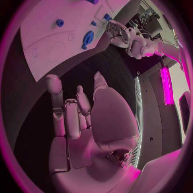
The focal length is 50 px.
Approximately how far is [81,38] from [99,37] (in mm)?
168

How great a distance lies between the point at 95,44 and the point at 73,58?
177 millimetres

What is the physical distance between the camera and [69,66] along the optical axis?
274 mm

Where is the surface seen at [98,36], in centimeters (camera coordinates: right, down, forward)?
(2.2, -29.0, 25.0)

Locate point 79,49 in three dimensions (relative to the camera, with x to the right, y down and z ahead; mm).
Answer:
(-76, -183, 222)

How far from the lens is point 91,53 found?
0.41 m

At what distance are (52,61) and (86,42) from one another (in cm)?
16.2

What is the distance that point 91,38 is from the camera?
192 millimetres

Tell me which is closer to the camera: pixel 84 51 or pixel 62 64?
pixel 62 64

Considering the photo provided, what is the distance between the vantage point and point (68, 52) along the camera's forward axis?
17.4 centimetres

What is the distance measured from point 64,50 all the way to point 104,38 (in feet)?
1.18

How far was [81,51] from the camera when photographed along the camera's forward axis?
24.1 cm

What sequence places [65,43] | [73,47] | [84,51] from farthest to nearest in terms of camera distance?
[84,51], [73,47], [65,43]

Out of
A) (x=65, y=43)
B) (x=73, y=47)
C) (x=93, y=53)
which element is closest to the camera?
(x=65, y=43)

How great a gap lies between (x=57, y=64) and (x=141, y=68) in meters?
3.36

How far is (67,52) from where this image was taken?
169 millimetres

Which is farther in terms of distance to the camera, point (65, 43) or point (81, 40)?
point (81, 40)

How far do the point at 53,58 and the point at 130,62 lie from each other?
9.835ft

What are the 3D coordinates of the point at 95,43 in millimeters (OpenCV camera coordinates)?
(3, -285, 300)

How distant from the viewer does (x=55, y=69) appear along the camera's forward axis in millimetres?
182

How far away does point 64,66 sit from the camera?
230 mm

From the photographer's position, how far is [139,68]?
2.10 metres
